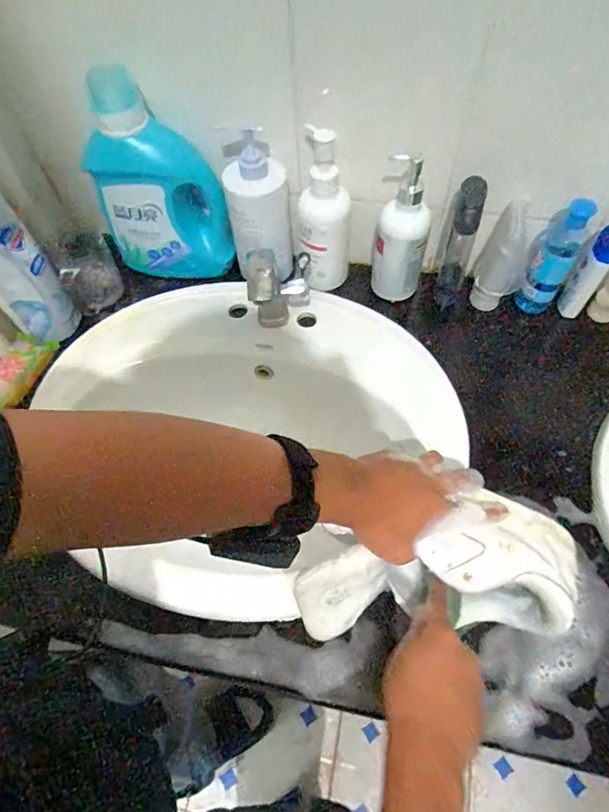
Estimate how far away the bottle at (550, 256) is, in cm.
61.4
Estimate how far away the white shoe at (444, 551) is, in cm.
43.2
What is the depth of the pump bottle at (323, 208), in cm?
61.7
